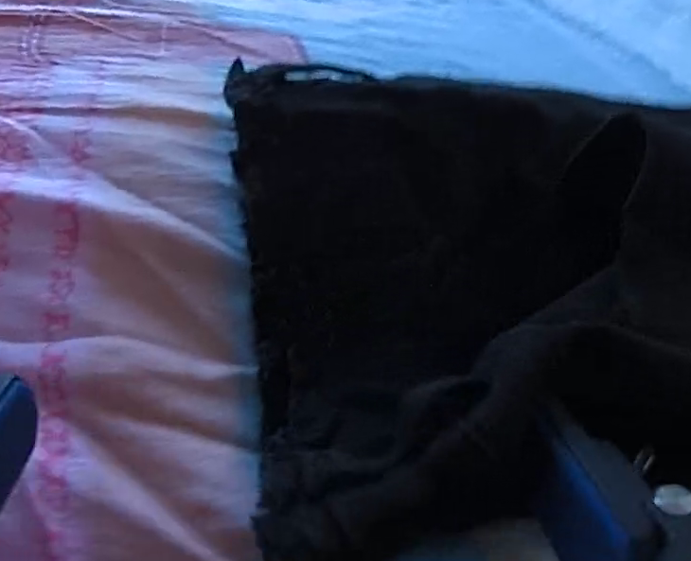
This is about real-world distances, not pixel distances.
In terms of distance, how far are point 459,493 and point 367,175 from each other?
9.5 cm

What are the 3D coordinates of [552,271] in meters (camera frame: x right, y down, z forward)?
(0.056, -0.002, 0.150)

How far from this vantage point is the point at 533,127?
174 mm

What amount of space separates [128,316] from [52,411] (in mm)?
34

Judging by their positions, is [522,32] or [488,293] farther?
[522,32]

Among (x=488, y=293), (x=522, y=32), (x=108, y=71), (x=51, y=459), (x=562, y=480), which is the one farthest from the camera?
(x=522, y=32)

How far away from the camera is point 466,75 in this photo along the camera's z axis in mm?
287

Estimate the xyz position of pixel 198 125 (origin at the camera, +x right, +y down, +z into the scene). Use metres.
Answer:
(-0.054, -0.058, 0.206)

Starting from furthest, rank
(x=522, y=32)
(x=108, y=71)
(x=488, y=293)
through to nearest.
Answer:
(x=522, y=32) > (x=108, y=71) > (x=488, y=293)

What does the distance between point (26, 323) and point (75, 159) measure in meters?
0.066

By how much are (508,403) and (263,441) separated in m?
0.063

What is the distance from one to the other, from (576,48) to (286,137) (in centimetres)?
29.4

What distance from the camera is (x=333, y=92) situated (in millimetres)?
174

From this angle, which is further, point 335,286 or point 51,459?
point 335,286

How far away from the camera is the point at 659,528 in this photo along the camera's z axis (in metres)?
0.067

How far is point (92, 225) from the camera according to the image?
0.522 ft

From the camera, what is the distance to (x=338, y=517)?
96 millimetres

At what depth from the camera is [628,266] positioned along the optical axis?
0.436 feet

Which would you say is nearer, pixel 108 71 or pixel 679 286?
pixel 679 286

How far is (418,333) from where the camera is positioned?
0.141m

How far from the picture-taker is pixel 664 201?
0.139m

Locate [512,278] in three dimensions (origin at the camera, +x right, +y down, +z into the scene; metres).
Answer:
(0.044, 0.000, 0.150)

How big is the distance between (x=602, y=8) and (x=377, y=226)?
46.2 cm
